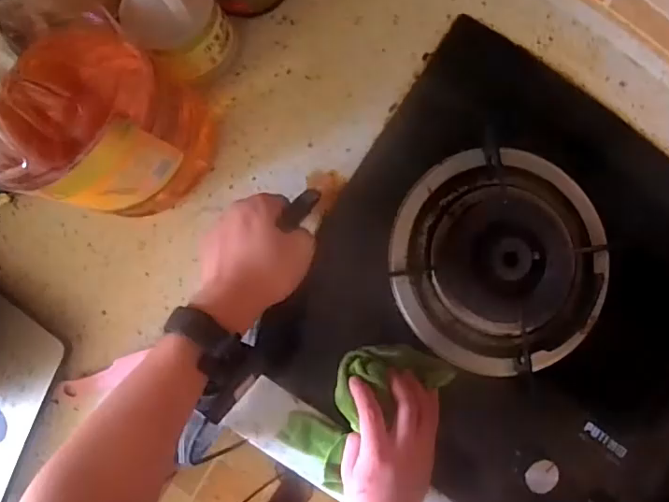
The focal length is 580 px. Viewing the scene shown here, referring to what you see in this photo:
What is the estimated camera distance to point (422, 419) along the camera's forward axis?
0.51m

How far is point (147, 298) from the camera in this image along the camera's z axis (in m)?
0.58

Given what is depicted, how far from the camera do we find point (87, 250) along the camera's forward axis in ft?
1.97

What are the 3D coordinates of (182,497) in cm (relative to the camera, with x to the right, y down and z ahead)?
(-38.6, 61.1, 131.8)

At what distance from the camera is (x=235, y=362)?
44.2cm

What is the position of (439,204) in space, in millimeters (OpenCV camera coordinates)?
(103, -47, 561)

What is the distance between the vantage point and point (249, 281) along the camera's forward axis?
0.43 m

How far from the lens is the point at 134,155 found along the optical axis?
432 millimetres

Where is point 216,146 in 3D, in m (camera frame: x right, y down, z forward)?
(-0.122, -0.113, 0.593)

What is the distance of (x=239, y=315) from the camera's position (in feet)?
1.40

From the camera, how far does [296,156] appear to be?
0.58 m

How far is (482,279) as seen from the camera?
526mm
